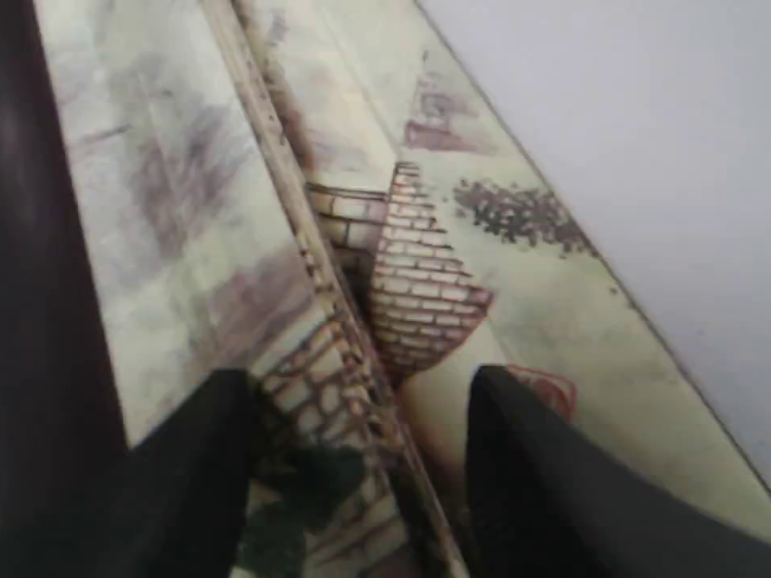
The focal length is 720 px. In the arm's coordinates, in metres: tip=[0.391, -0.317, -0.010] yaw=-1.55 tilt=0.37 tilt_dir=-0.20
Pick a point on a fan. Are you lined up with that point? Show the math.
Fan: pixel (418, 274)
Going straight down, the gripper lands at: (356, 422)
Gap right in the image ≈ 0.013 m
Gap up in the image ≈ 0.025 m
Image right, in the arm's axes = (cos(yaw), sin(yaw)) = (cos(-1.55), sin(-1.55)) = (0.021, -1.000)
Image up, in the arm's axes = (-sin(yaw), cos(yaw)) = (1.000, 0.021)
Move = gap right * image right + gap up * image up = 0.013 * (0.021, -1.000) + 0.025 * (1.000, 0.021) = (0.025, -0.012) m
Target = tip + move = (0.391, -0.317) + (0.025, -0.012) = (0.416, -0.329) m
Distance to move = sqrt(0.025^2 + (-0.012)^2) = 0.028 m
Lined up (within 0.02 m)? 0.028 >= 0.02, so no
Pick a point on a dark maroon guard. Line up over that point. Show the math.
Dark maroon guard: pixel (17, 264)
Going straight down, the gripper lands at: (356, 422)
Gap right in the image ≈ -0.058 m
Gap up in the image ≈ 0.027 m
Image right, in the arm's axes = (cos(yaw), sin(yaw)) = (cos(-1.55), sin(-1.55)) = (0.021, -1.000)
Image up, in the arm's axes = (-sin(yaw), cos(yaw)) = (1.000, 0.021)
Move = gap right * image right + gap up * image up = -0.058 * (0.021, -1.000) + 0.027 * (1.000, 0.021) = (0.026, 0.059) m
Target = tip + move = (0.391, -0.317) + (0.026, 0.059) = (0.417, -0.258) m
Distance to move = sqrt(0.026^2 + 0.059^2) = 0.064 m
Already lined up (within 0.02 m)? 0.064 >= 0.02, so no
